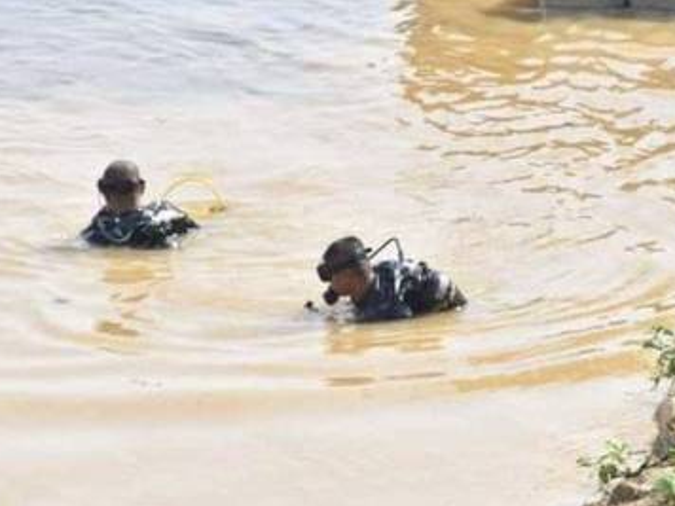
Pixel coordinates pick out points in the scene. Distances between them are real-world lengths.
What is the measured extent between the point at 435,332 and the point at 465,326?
0.83 feet

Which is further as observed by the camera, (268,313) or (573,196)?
(573,196)

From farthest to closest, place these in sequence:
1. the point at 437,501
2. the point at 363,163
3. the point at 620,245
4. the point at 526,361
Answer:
the point at 363,163, the point at 620,245, the point at 526,361, the point at 437,501

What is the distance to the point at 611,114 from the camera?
959 inches

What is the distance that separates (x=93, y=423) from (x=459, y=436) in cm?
134

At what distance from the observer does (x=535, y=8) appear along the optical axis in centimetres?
3067

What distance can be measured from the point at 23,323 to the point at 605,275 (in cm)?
274

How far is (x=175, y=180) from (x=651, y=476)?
11.8 m

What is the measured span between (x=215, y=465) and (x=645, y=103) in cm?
1162

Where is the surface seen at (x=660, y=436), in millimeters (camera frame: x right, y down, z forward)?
(954, 543, 12170)

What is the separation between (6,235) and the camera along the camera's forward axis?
1978cm

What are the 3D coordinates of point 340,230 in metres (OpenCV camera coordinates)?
(0.01, -0.11, 20.08)

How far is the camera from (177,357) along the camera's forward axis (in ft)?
52.9

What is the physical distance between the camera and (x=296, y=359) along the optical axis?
15971 millimetres

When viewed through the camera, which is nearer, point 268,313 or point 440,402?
point 440,402

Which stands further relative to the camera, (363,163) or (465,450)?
(363,163)

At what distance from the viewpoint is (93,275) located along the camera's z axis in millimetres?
18576

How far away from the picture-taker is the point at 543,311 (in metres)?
17.1

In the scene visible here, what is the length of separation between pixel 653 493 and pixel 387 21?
65.8 feet

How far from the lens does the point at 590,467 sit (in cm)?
1176

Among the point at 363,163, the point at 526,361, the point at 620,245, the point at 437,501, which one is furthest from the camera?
the point at 363,163

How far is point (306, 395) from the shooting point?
15050 mm

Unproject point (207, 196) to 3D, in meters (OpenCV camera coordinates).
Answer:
(-0.67, -0.29, 21.33)
